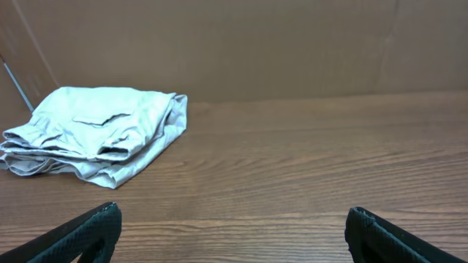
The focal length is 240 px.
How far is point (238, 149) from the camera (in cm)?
43.2
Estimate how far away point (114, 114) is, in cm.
43.7
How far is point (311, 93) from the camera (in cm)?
62.0
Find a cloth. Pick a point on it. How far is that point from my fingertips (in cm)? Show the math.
Where the fingertips would meet: at (232, 216), depth ≈ 9.5 cm
Cloth: at (98, 131), depth ≈ 42.6 cm
Forward = object depth - fingertip depth = 42.6 - 9.5 = 33.1 cm
Right of the fingertips ≈ -24.6 cm
Down from the fingertips ≈ -3.6 cm
Straight-line distance = √(forward² + right² + down²) = √(33.1² + (-24.6)² + (-3.6)²) = 41.4 cm
